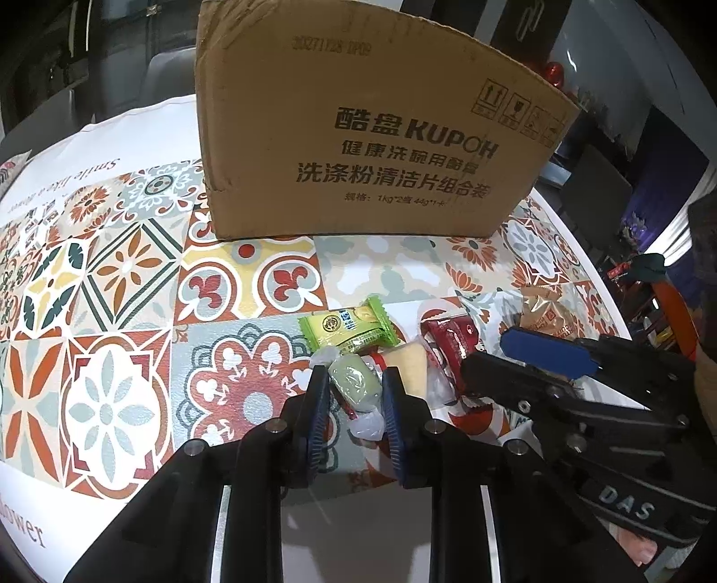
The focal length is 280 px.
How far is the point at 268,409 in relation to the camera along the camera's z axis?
0.120 m

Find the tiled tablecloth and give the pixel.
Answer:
(112, 314)

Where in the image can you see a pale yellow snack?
[410,366]

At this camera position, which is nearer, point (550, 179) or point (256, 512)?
point (256, 512)

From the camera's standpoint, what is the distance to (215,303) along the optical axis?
14.2cm

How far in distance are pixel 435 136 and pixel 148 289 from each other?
0.625ft

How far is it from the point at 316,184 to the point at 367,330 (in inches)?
3.34

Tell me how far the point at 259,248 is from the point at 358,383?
4.20 inches

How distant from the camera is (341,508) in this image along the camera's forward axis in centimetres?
10.1

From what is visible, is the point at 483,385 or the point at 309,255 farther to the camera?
the point at 309,255

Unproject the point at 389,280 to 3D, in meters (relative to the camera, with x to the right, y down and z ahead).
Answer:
(0.022, -0.015, 0.176)

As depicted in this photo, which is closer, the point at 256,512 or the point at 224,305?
the point at 256,512

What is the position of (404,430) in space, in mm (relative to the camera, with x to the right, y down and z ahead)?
(15, 39, 79)

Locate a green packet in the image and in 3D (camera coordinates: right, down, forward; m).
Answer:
(347, 330), at (-0.004, 0.013, 0.138)

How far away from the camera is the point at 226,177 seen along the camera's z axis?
4.80 inches

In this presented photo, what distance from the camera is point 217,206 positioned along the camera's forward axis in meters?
0.137

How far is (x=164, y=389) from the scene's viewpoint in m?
0.110

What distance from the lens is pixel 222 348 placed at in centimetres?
13.0

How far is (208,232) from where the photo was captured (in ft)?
0.548

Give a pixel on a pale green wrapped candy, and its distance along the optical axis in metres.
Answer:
[354,386], 0.118 metres

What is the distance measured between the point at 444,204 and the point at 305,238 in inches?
3.92
